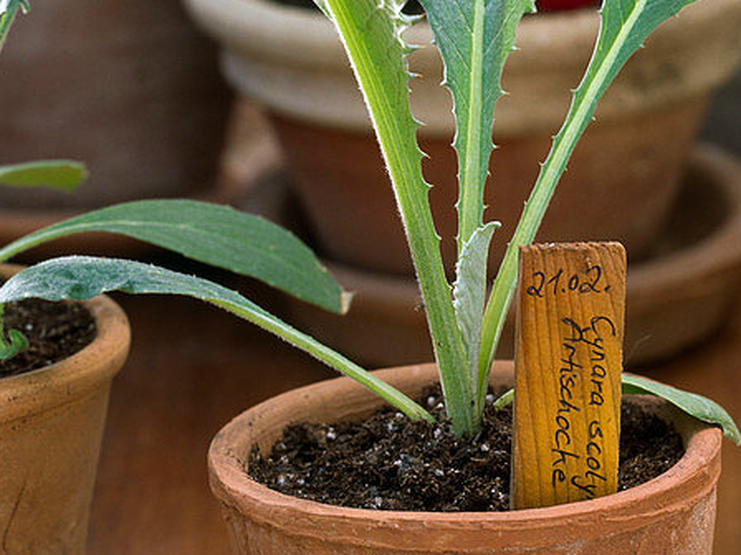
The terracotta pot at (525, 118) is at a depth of 869 mm.
